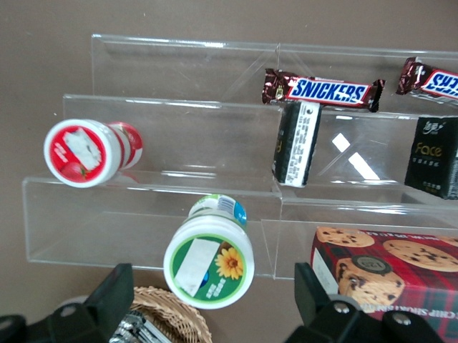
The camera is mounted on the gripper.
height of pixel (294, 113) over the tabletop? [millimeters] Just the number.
142
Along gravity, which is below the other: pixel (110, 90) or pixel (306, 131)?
pixel (110, 90)
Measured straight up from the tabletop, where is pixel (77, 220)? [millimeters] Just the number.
130
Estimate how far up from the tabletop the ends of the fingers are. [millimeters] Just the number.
241
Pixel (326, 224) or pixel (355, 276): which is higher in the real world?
pixel (355, 276)
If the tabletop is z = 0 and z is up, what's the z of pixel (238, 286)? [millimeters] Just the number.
233
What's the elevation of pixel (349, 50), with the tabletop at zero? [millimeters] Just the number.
0
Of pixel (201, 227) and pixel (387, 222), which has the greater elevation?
pixel (201, 227)
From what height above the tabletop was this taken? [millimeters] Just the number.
386
